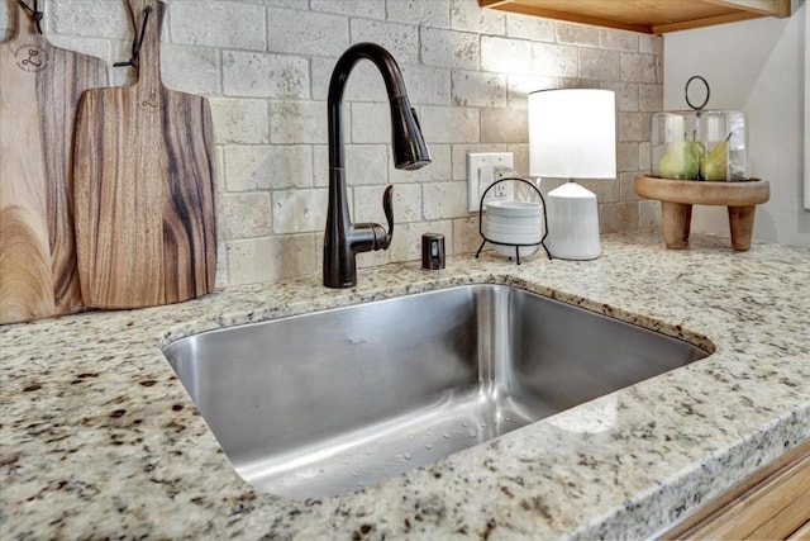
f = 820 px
max dimension of the table lamp = 0.31 metres.
the white light switch plate distance to camera = 1.58 metres.
gripper opening for the white light switch plate = 0.11 metres.
measured distance the black metal stand at (508, 243) to the white light switch plate at (487, 178) = 0.18 metres.
the black metal stand width (real) = 0.13 metres.
width (the table lamp) = 0.16 metres.
